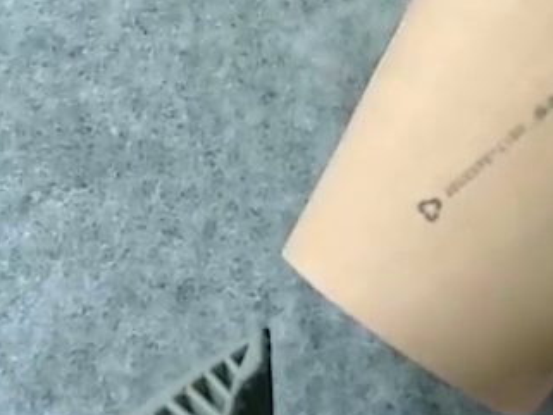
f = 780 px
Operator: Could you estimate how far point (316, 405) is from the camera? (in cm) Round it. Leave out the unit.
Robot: 16
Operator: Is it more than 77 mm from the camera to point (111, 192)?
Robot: Yes.
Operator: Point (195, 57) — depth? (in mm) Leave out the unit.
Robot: 192
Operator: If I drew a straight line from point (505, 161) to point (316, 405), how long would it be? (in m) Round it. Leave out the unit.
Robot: 0.08
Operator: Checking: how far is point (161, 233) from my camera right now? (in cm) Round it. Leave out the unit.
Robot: 18
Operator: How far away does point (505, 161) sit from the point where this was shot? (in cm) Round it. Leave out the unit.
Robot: 11
